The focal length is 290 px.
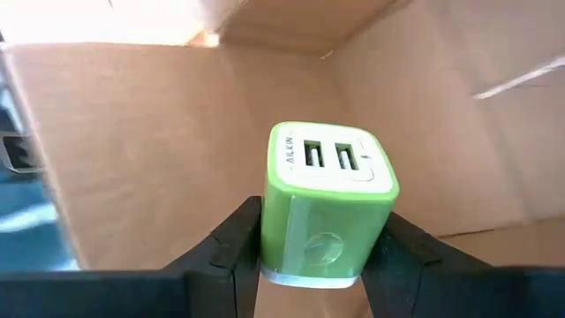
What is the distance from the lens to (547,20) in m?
0.27

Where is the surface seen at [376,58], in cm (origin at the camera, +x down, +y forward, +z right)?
(-10.2, 29.0, 9.8)

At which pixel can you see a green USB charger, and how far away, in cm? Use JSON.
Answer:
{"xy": [327, 203], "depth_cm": 6.6}

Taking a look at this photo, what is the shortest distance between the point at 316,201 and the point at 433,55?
28.6 centimetres

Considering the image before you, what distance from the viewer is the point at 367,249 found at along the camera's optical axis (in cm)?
7.7

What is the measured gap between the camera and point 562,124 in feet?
0.89

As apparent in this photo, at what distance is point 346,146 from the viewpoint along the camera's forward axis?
79mm

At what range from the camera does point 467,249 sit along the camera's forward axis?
0.27m

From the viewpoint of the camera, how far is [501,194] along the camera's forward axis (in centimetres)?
27.6

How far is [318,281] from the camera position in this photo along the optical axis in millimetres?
84

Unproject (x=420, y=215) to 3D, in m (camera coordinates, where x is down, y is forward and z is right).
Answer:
(0.057, 0.284, 0.140)

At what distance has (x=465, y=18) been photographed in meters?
0.28

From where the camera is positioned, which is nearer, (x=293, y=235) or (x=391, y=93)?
(x=293, y=235)

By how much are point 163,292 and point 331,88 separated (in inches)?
11.11

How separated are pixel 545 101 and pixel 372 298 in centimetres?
31.2

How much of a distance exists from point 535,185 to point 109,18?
47.8cm

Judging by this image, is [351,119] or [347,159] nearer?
[347,159]
